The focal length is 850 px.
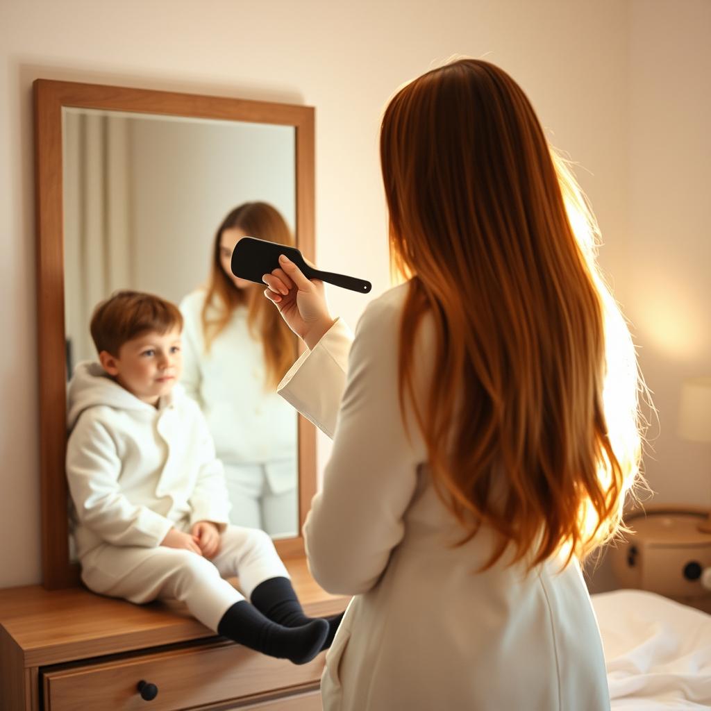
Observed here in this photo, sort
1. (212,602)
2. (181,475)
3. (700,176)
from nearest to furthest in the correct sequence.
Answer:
(212,602)
(181,475)
(700,176)

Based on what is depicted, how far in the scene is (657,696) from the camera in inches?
67.6

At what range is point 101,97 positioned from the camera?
2.02m

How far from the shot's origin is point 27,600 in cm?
195

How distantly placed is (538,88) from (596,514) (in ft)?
6.34

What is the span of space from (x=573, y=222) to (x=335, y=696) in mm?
646

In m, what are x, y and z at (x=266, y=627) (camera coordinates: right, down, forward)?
(-0.18, 0.55, 1.73)

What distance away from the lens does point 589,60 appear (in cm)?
275

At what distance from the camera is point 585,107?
9.06 ft

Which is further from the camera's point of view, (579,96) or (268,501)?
(579,96)

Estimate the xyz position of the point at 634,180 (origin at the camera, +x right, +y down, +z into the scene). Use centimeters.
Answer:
(94, -59, 286)

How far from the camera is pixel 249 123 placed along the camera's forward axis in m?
2.21

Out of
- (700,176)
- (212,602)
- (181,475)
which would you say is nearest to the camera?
(212,602)

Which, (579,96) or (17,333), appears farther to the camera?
(579,96)

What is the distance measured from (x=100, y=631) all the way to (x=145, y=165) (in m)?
1.10

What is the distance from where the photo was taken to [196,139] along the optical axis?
2162mm

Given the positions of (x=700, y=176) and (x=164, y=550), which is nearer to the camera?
(x=164, y=550)

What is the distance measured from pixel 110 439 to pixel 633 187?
191 cm

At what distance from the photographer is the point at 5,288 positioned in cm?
199

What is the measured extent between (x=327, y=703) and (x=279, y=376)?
1283 millimetres

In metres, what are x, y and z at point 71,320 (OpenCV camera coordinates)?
(-0.68, -0.08, 2.02)

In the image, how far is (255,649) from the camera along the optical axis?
172 cm

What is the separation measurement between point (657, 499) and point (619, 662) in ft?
3.83
